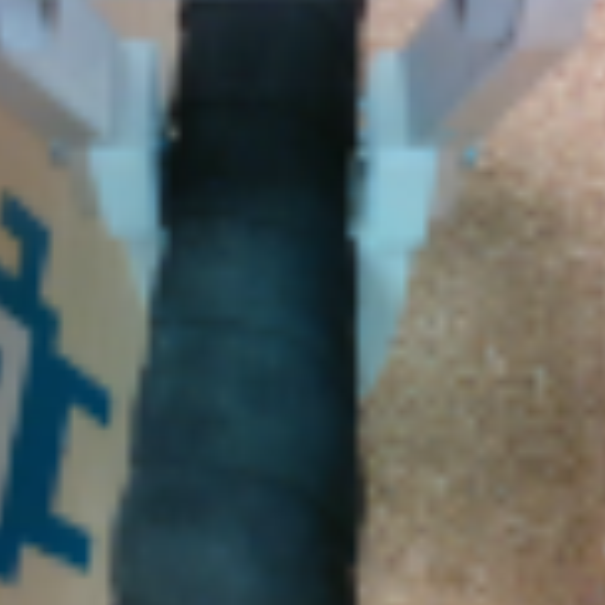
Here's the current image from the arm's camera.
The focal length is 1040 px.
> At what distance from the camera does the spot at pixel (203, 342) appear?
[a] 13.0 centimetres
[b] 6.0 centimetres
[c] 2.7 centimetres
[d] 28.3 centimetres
a
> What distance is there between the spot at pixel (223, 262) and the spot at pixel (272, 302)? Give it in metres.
0.009 metres.
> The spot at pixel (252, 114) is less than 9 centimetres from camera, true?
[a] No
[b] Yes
a
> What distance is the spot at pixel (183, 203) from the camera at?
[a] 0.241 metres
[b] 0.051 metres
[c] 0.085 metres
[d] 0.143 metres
d
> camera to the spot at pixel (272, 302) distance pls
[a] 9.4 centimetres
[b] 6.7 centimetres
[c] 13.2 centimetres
c
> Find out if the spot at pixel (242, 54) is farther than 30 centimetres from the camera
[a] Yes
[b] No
b
